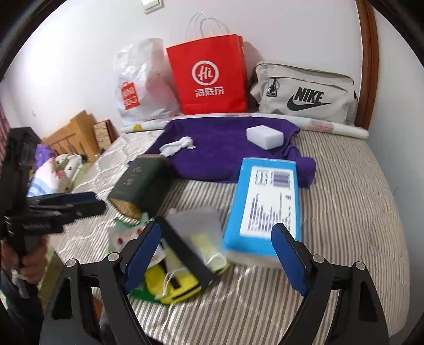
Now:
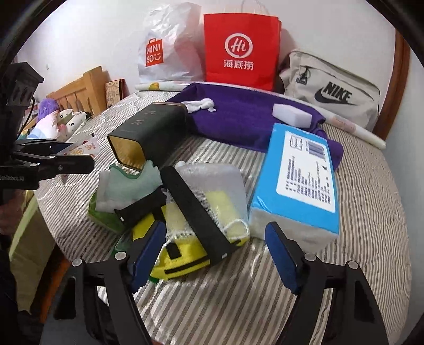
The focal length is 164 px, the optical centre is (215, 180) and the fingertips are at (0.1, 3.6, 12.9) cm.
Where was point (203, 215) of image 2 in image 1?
[191, 255]
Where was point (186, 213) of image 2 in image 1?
[179, 254]
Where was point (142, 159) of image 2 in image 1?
[139, 212]
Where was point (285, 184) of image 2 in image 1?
[247, 225]
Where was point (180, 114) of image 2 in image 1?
[162, 165]
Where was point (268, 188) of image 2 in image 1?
[233, 231]
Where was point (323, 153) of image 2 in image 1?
[288, 180]
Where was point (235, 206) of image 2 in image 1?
[214, 243]
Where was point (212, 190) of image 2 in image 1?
[196, 233]
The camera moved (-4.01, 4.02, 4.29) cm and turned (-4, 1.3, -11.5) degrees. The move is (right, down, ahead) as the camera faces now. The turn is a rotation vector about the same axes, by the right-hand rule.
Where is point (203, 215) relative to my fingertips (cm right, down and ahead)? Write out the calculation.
Match in image 1: (191, 255)
Lens distortion: too large to triangulate
Depth ≈ 15.2 cm
Right of the camera = (x − centre x) × depth ÷ focal length = (203 − 215) × 15.2 ÷ 164 = -1.1 cm
Down from the camera = (y − centre y) × depth ÷ focal length = (215 − 180) × 15.2 ÷ 164 = 3.2 cm
Offset = (right, down, depth) − fingertips = (-1.1, 3.2, 15.2) − (0.1, 3.6, 12.9) = (-1.2, -0.4, 2.3) cm
Between the fingers? no
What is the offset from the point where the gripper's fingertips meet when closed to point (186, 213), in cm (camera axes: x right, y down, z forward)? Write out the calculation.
Match in image 1: (179, 254)
Lens distortion: too large to triangulate
Depth ≈ 15.3 cm
Right of the camera = (x − centre x) × depth ÷ focal length = (186 − 215) × 15.3 ÷ 164 = -2.7 cm
Down from the camera = (y − centre y) × depth ÷ focal length = (213 − 180) × 15.3 ÷ 164 = 3.1 cm
Offset = (right, down, depth) − fingertips = (-2.7, 3.1, 15.3) − (0.1, 3.6, 12.9) = (-2.8, -0.5, 2.4) cm
Between the fingers? no
